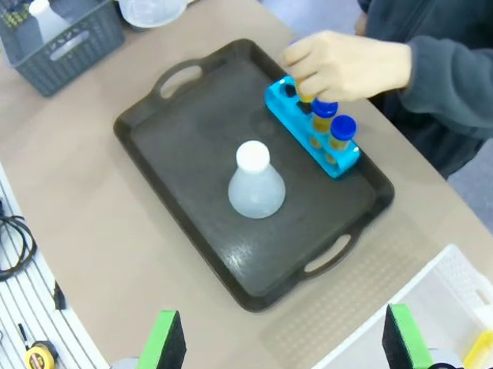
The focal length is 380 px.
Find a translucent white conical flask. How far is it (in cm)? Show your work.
Pixel: (255, 191)
Edges: (232, 179), (282, 179)
Size in pixels = 282 − 232 = 50 px
Physical size ≈ 7.1 cm
Distance from the camera = focal length × physical size / size in pixels = 380 × 7.1 / 50 = 54.0 cm
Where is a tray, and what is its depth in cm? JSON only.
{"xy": [181, 138], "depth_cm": 59.4}
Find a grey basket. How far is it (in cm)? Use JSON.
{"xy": [50, 66], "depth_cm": 56.0}
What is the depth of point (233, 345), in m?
0.511
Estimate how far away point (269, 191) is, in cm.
51.0
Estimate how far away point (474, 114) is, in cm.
41.1
